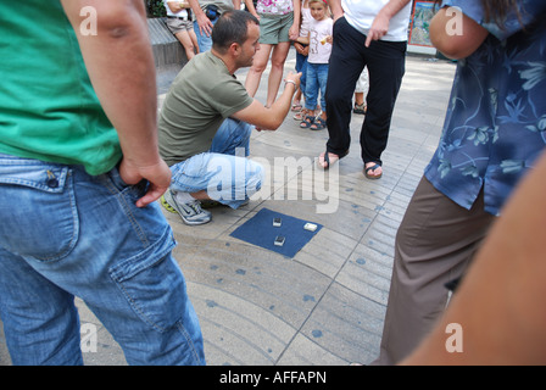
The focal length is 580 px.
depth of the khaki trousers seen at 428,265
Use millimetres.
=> 2073 millimetres
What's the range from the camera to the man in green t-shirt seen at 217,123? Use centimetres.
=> 314.8 centimetres
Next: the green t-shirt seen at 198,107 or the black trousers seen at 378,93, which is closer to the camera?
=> the green t-shirt
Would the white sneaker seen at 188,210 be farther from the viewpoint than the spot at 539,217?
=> yes
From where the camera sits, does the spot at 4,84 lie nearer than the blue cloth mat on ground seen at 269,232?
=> yes
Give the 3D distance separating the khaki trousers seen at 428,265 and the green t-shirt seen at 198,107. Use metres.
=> 1.500 metres
